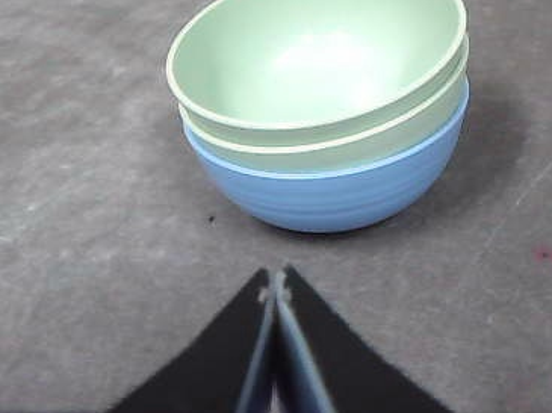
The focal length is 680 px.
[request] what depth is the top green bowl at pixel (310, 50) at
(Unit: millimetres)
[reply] 384 mm.
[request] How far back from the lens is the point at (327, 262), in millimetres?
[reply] It's about 315 mm away.
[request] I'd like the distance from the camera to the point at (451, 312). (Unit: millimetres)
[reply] I'd say 279 mm.
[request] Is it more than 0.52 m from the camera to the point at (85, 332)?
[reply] nope
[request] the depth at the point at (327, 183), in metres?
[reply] It's 0.276 m away.
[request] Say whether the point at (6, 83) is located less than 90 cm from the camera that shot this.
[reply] yep
